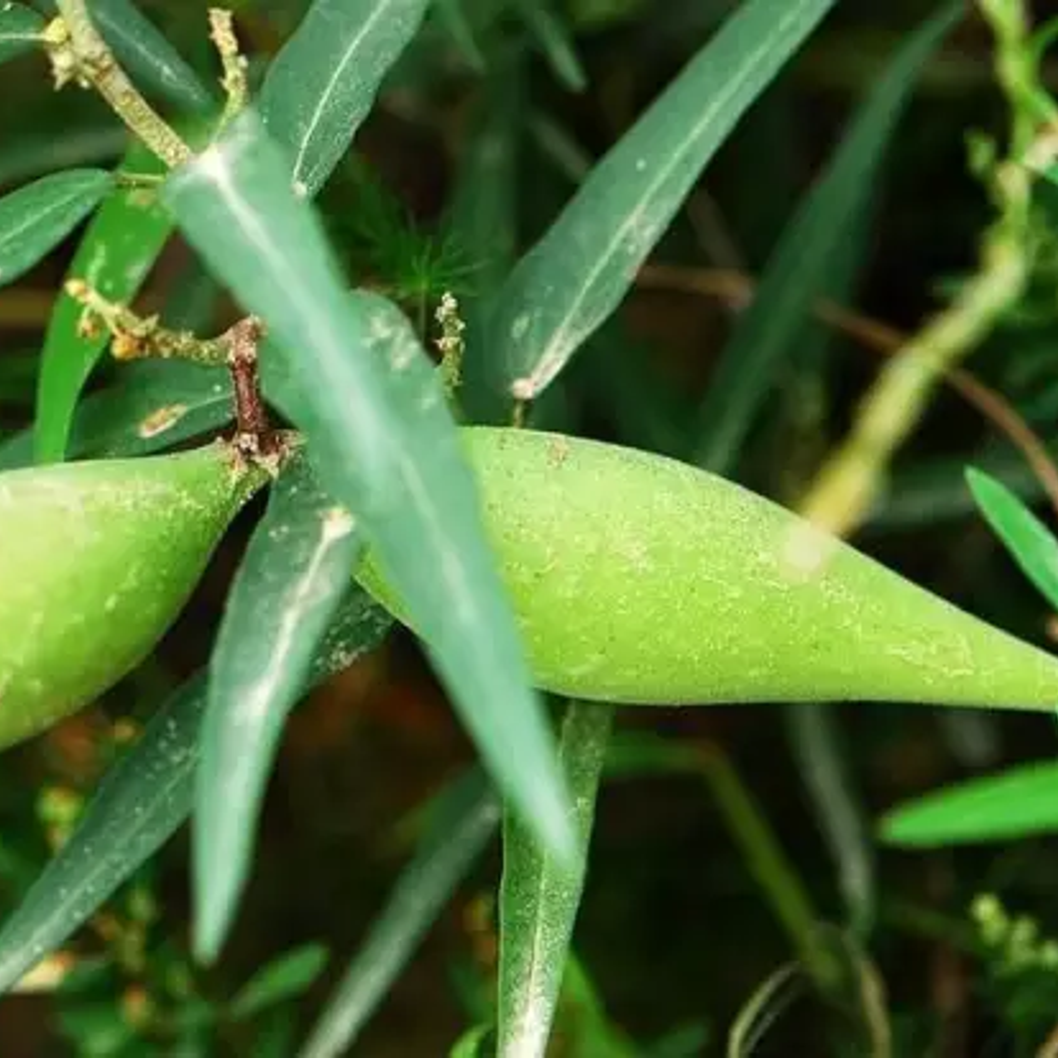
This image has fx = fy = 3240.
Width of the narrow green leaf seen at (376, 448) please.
Around 10 mm.
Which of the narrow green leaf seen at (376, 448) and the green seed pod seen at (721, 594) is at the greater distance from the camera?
The green seed pod.
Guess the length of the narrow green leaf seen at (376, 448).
Around 56 mm.
